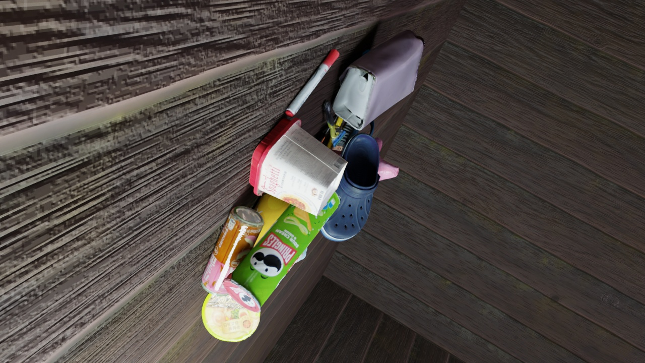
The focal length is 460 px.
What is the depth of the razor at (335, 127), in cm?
96.6
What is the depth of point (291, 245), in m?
0.715
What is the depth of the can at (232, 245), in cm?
75.6
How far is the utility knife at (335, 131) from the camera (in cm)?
110.2
